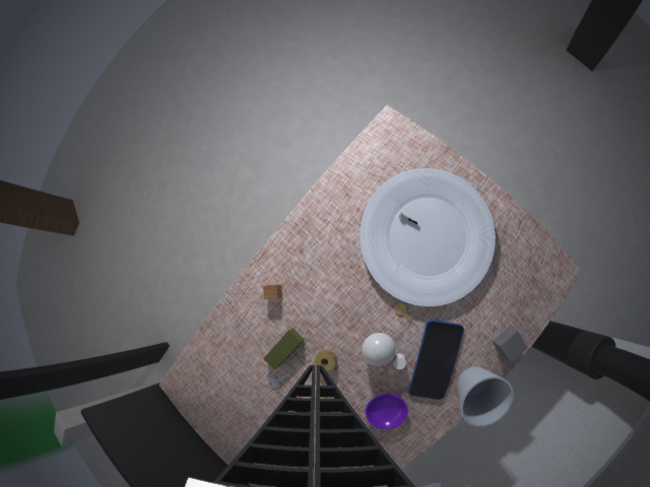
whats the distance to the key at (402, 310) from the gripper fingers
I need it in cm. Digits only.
32.2
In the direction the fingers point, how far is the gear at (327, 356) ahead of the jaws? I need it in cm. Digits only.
26.0
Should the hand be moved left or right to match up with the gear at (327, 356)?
right
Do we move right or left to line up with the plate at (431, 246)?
right
